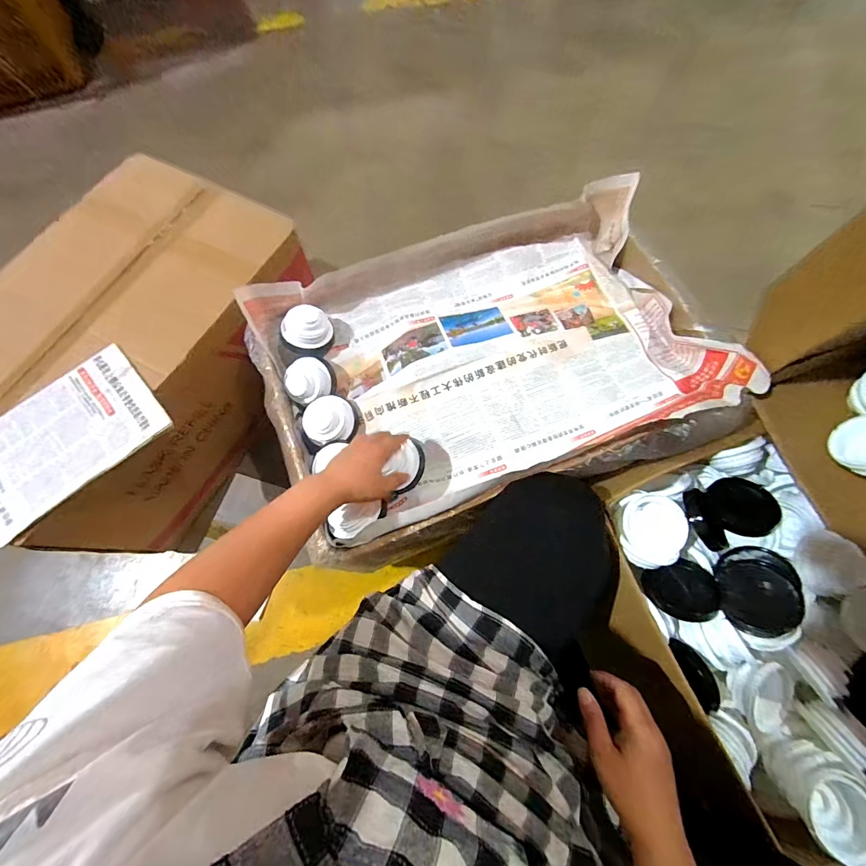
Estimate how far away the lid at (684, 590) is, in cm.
51.1
